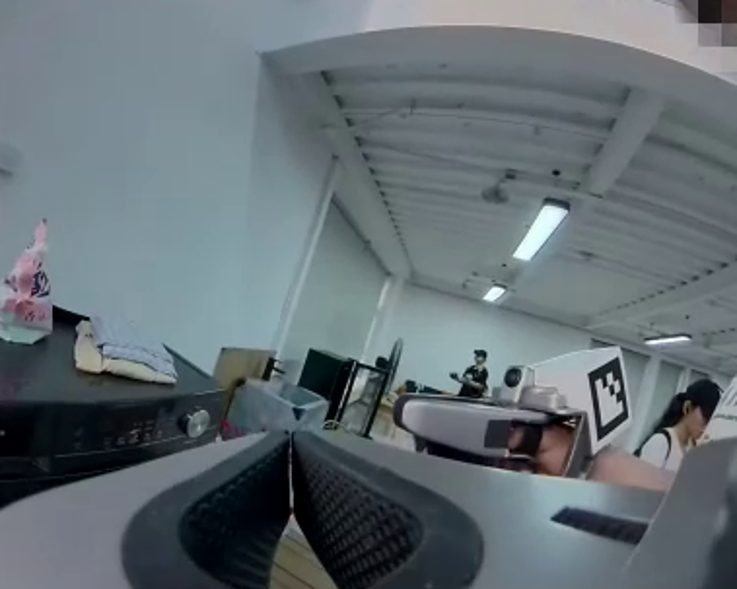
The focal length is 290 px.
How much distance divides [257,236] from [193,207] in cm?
52.9

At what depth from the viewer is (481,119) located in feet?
5.883

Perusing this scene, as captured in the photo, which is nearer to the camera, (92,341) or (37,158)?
(92,341)

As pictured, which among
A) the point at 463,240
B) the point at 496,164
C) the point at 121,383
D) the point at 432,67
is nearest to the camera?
the point at 121,383

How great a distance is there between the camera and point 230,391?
168.4cm

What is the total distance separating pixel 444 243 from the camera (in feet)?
13.639

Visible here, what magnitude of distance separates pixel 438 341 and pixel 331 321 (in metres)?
2.927

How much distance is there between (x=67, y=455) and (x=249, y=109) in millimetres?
1667

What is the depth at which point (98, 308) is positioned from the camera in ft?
2.671

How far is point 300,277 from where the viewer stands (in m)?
2.230

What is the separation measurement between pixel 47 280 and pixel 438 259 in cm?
487.3

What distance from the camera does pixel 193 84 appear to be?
0.958 metres

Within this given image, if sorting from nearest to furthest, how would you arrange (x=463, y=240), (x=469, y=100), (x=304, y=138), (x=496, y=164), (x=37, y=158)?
(x=37, y=158)
(x=469, y=100)
(x=304, y=138)
(x=496, y=164)
(x=463, y=240)

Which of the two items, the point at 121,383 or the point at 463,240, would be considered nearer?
the point at 121,383

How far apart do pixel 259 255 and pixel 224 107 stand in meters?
0.889

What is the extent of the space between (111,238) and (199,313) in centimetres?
64.0

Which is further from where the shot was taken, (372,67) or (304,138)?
(304,138)

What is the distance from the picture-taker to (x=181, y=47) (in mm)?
837

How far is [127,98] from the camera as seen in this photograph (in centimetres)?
70.8

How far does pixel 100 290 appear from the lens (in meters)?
0.809

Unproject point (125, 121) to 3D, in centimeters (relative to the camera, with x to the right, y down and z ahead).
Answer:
(-85.0, -66.1, 73.5)

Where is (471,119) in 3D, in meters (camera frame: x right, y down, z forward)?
(0.740, -1.147, 1.843)

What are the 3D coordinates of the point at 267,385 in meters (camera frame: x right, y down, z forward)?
(-0.664, 0.634, 1.864)
